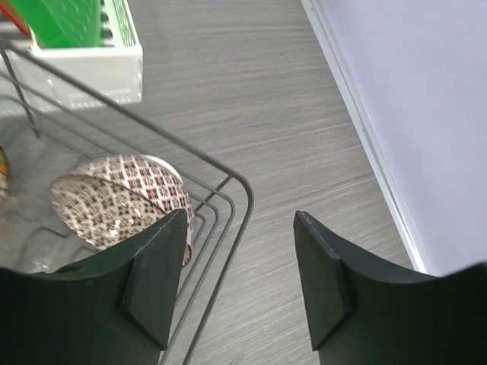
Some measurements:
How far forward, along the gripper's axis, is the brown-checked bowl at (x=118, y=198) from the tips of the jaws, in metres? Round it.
0.08 metres from the fingertips.

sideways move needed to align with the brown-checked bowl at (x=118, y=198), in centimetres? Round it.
Roughly 11 centimetres to the left for the brown-checked bowl at (x=118, y=198).

